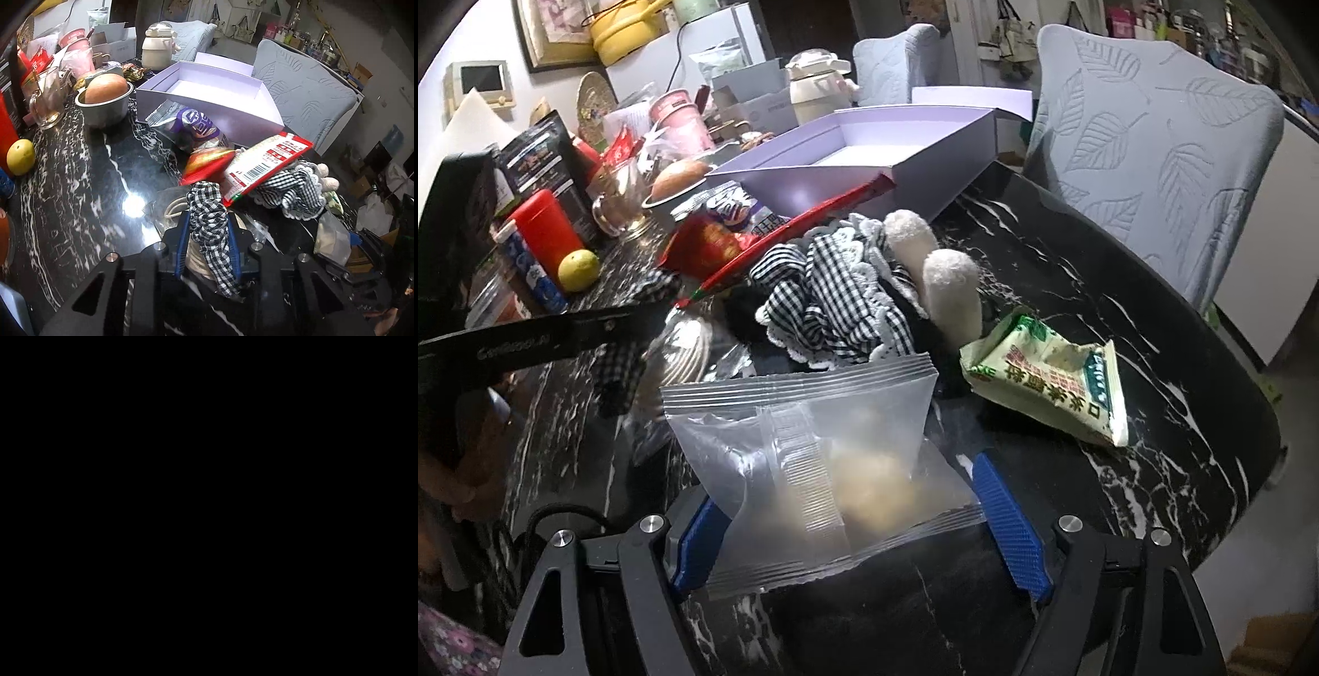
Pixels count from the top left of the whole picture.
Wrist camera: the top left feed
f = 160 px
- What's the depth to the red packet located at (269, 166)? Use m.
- 0.154 metres
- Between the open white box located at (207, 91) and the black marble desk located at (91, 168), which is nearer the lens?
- the black marble desk
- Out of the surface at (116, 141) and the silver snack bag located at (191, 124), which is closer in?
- the silver snack bag located at (191, 124)
